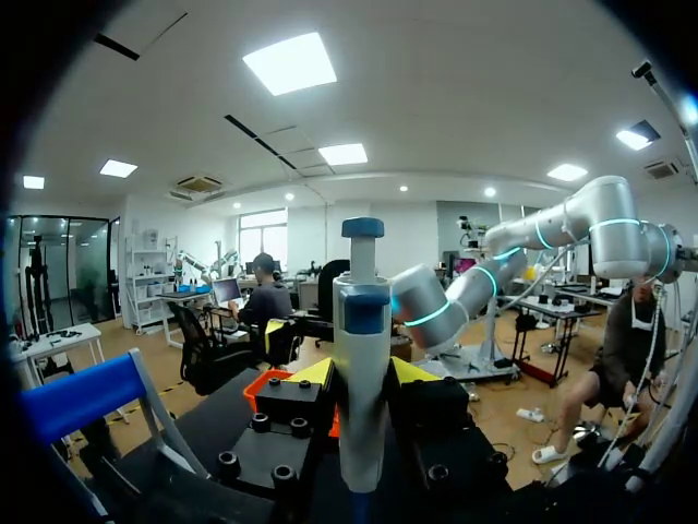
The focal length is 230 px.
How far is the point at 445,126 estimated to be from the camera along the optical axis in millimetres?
2103

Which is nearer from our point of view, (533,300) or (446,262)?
(533,300)

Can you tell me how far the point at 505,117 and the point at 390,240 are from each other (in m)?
3.795

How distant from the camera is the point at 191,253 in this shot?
4402mm

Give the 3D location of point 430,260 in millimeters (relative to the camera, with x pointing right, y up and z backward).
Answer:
(1646, 297, -5232)

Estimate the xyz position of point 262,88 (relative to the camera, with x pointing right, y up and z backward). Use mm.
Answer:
(-829, 1568, -1371)

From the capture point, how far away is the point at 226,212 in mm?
5192

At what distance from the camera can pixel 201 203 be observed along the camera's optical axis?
3967 mm

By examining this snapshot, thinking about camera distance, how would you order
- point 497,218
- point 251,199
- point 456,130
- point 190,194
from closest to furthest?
point 456,130
point 190,194
point 251,199
point 497,218

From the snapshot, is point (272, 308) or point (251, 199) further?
point (251, 199)

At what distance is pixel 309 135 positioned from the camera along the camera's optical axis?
7.756 feet

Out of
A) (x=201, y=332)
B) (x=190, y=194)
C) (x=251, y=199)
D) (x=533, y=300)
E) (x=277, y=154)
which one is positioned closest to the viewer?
(x=201, y=332)

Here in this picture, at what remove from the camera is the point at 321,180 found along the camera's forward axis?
12.311 feet

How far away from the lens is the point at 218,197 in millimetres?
3922

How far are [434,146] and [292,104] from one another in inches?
75.01

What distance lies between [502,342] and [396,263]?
9.923 ft

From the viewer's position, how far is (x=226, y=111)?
1550 mm

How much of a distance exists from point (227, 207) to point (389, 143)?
13.997 ft

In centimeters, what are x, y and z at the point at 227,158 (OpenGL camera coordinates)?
(-185.9, 160.7, -257.7)

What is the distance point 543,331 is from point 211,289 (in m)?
5.206

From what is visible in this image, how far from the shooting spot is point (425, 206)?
5.181m

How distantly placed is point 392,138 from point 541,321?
153.78 inches

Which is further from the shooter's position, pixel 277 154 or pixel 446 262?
pixel 446 262
